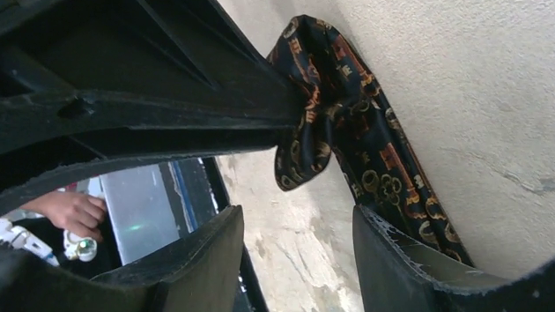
Check whether the end effector's approach axis comes within 1 cm of the cloth near 350,127. Reply YES or NO.
=> NO
In gripper-forward terms, how far away is the cloth near 350,127 from the tips (centimetres)? Tell me briefly.
=> 3.2 cm.
